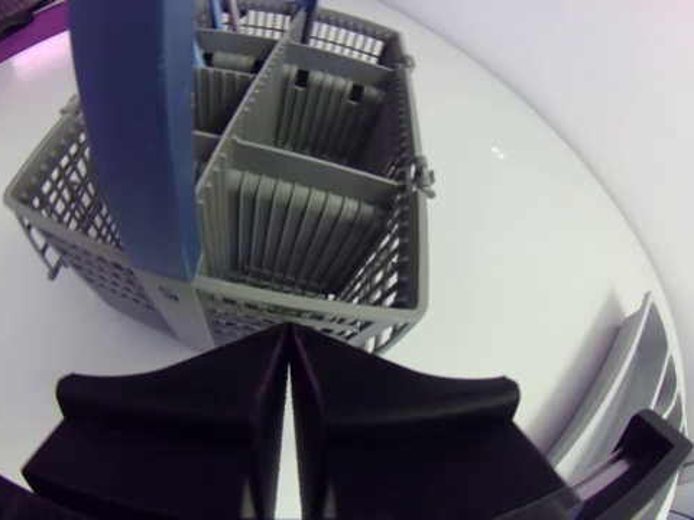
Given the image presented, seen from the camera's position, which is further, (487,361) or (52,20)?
(52,20)

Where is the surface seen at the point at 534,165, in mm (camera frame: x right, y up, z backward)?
(272, 127, -401)

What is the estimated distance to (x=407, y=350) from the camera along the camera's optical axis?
0.218 meters

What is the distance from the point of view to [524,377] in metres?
0.236

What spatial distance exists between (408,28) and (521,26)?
233mm

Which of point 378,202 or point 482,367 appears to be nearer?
point 378,202

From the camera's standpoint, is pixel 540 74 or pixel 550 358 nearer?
pixel 550 358

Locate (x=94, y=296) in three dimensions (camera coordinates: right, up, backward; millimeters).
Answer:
(-160, -27, -165)

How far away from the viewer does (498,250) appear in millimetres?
291

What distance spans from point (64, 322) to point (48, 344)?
0.064ft

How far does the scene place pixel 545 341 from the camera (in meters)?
0.261

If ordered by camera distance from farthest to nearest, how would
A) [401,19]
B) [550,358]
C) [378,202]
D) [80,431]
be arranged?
[401,19], [550,358], [378,202], [80,431]

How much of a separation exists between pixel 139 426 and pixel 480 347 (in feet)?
0.805

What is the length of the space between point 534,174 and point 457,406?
442 millimetres

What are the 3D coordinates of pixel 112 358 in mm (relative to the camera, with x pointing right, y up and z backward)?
(-138, -63, -154)

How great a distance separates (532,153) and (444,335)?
348mm

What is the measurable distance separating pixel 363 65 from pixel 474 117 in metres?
0.266

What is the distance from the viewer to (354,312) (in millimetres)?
109

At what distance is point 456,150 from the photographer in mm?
347

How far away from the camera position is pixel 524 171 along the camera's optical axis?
1.250ft

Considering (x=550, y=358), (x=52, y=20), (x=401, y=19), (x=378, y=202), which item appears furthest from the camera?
(x=401, y=19)

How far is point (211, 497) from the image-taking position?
0.030 m

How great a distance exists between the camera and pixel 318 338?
8.0cm
